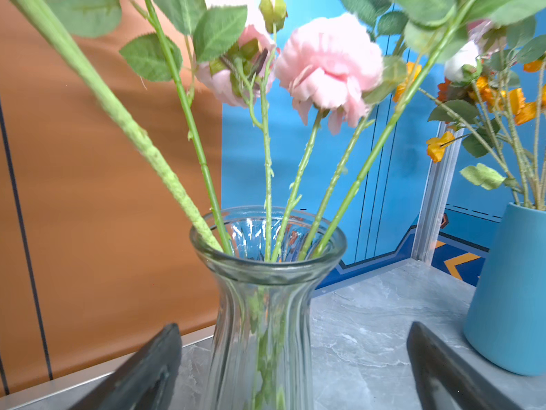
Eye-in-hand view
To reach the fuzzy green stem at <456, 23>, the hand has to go right.
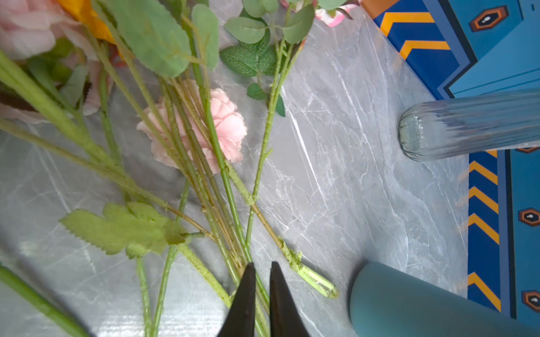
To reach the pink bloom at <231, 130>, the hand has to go left.
